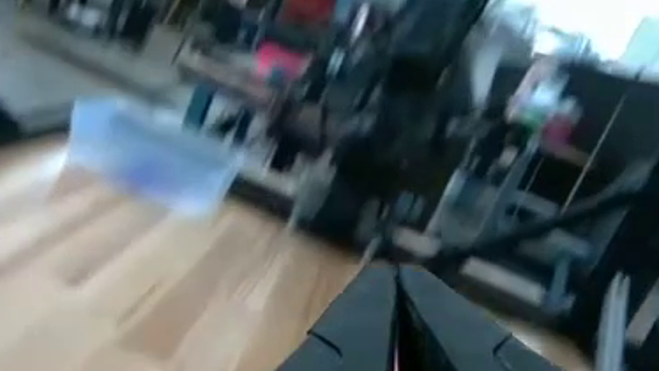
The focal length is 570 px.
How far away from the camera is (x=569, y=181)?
3.65 metres

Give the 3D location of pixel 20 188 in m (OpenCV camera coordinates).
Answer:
(-0.293, 0.003, 0.550)

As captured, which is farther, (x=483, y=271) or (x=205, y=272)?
(x=483, y=271)

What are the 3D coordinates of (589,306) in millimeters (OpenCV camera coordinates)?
(348, 162, 751)

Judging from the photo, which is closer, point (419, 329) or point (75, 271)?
point (419, 329)

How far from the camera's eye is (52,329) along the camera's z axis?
384 mm

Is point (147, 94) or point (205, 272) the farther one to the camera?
point (147, 94)

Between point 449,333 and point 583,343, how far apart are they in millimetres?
784

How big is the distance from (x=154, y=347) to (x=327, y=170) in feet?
1.38

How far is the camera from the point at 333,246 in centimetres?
74.8

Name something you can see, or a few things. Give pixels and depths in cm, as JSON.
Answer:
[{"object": "person", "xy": [423, 30], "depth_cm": 63.9}]

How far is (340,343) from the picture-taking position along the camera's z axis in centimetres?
7.1

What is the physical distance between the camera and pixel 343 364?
66 millimetres

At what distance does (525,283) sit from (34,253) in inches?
26.85

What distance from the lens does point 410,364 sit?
0.294 ft

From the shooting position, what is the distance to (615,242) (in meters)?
0.73

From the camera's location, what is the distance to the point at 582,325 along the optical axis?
75.7cm

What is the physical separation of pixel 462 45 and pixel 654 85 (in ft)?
12.28
